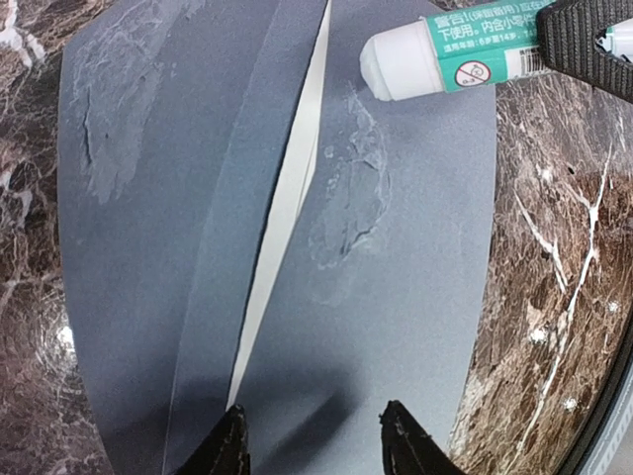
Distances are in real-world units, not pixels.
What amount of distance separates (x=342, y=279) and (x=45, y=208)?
9.8cm

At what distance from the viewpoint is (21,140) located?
7.9cm

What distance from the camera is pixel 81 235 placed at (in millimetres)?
84

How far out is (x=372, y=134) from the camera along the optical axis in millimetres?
118

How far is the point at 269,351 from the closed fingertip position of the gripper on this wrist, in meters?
0.025

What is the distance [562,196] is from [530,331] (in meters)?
0.083

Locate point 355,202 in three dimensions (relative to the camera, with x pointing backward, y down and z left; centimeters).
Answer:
(-11.4, -1.2, -1.6)

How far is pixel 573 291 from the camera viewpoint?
0.521ft

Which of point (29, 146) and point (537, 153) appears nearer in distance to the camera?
point (29, 146)

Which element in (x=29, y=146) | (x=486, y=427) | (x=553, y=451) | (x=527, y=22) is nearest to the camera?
(x=527, y=22)

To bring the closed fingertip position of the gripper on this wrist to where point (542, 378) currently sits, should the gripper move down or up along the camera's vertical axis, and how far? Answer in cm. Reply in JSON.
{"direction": "down", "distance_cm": 2.3}

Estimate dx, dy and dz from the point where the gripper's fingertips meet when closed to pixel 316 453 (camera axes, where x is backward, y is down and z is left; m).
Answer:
(-0.009, 0.020, 0.000)

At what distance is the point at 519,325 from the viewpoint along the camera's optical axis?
13.9cm

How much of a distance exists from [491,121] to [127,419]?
193mm

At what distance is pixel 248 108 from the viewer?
0.340 feet

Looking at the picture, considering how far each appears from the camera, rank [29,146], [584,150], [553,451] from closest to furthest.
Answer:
[29,146]
[553,451]
[584,150]

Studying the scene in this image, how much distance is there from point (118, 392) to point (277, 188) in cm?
8.0

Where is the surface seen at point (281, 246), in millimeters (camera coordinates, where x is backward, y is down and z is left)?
(-104, 2, 8)

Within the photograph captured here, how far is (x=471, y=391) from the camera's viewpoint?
126 millimetres

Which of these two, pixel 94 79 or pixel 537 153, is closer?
pixel 94 79

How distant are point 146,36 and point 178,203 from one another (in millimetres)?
63

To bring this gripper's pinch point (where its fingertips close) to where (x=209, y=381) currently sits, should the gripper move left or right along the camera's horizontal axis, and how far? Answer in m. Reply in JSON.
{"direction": "left", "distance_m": 0.032}

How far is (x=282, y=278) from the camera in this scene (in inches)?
4.07

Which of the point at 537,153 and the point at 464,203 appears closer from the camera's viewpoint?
the point at 464,203

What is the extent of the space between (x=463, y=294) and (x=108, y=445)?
141 millimetres

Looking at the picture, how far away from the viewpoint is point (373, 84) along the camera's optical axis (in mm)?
89

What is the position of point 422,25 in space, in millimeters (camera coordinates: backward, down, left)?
(-74, -56, -30)
